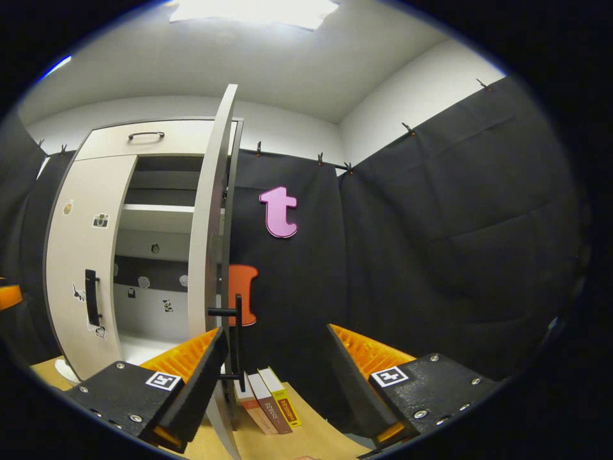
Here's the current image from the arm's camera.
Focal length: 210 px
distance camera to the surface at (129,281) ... 21.3 in
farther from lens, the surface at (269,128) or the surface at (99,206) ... the surface at (269,128)
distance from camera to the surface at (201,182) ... 7.0 in
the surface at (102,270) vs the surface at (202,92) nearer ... the surface at (102,270)
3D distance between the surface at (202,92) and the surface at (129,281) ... 101.8 in
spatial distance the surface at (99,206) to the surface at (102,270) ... 7.2 in
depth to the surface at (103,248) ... 11.4 in
